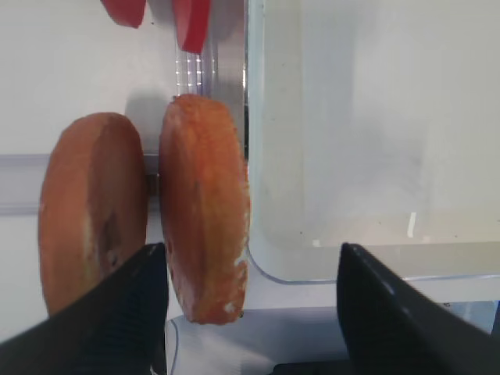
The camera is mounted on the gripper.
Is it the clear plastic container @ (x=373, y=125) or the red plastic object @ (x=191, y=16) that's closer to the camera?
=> red plastic object
